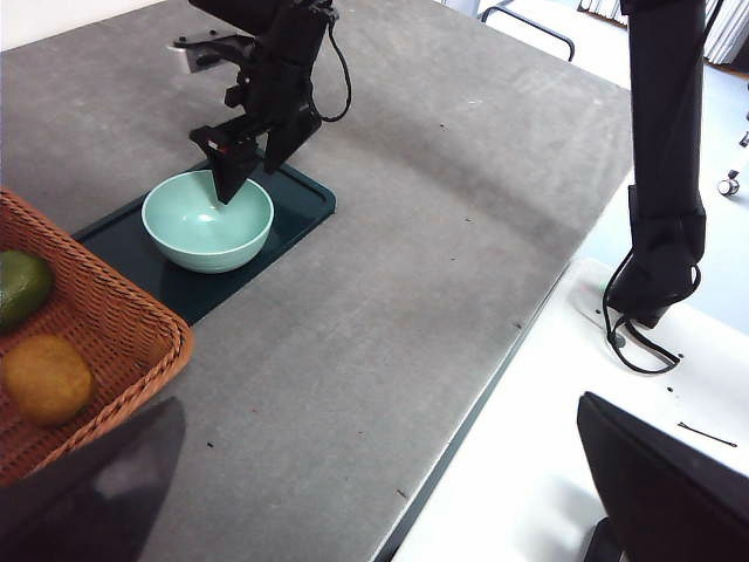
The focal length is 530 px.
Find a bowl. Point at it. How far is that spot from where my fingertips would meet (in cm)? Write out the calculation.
Where the fingertips would meet: at (387, 409), depth ~ 12.3 cm
Bowl: at (204, 234), depth ~ 56.1 cm
Forward = object depth - fingertip depth = 56.1 - 12.3 = 43.8 cm
Right of the fingertips ~ -19.0 cm
Down from the fingertips ~ -7.9 cm
Distance = sqrt(forward**2 + right**2 + down**2) = sqrt(43.8**2 + (-19.0)**2 + (-7.9)**2) = 48.4 cm
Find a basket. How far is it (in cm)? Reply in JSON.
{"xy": [134, 342], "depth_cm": 44.8}
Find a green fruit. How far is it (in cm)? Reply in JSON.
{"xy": [27, 278], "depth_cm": 43.8}
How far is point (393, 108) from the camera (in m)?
0.789
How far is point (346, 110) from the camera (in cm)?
76.0
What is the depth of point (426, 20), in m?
0.997
